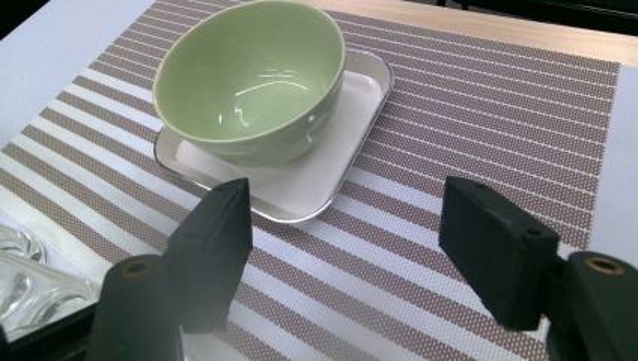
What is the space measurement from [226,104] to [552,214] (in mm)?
232

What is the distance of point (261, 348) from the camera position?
0.185m

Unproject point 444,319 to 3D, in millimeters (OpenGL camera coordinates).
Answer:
(69, -76, -176)

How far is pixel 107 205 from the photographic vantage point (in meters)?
0.250

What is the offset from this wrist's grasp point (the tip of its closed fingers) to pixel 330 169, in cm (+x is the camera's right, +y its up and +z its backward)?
(0.0, 1.3, -11.7)

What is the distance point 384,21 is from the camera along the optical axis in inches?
11.70

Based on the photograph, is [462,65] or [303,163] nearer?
[303,163]

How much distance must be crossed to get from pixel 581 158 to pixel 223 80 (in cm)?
25.0

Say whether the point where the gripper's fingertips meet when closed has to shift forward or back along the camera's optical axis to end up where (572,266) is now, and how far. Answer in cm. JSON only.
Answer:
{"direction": "back", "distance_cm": 4.8}

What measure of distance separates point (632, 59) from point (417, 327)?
0.818 ft

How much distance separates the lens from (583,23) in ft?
2.115

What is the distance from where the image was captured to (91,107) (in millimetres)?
308

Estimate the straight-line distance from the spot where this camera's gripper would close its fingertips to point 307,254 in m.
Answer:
0.103

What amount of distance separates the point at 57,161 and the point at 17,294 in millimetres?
116

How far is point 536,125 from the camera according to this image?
22.2 centimetres

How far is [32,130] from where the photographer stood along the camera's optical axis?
0.307 meters

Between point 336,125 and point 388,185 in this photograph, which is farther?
point 336,125

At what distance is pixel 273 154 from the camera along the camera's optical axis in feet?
0.643

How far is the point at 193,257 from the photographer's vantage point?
6.5cm

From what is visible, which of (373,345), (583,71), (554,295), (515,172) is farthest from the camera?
(583,71)

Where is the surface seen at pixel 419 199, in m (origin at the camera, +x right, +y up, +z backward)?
(0.065, -0.013, -0.211)

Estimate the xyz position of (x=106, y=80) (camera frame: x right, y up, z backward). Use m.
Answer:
(-0.212, 0.098, -0.324)

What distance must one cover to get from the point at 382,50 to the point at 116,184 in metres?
0.246

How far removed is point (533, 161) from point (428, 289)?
0.110 meters

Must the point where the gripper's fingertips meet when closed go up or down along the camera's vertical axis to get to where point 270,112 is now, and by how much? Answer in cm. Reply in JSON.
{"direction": "up", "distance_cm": 5.9}

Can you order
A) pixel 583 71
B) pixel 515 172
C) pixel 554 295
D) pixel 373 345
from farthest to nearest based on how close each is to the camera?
1. pixel 583 71
2. pixel 515 172
3. pixel 373 345
4. pixel 554 295

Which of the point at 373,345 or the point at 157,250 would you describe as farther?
the point at 157,250
